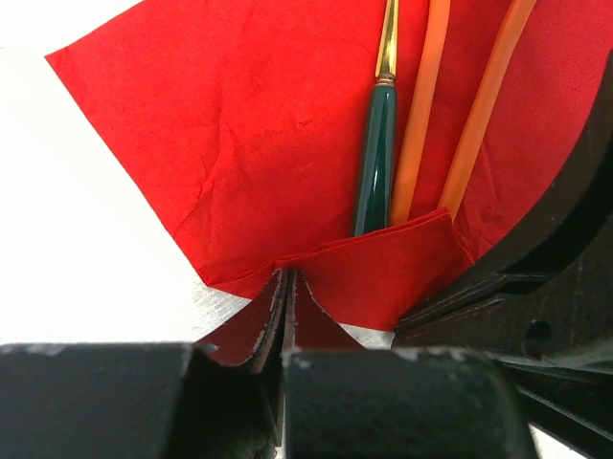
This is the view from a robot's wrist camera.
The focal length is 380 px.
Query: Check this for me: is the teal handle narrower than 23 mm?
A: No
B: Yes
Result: B
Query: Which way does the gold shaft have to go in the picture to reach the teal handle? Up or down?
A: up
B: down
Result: B
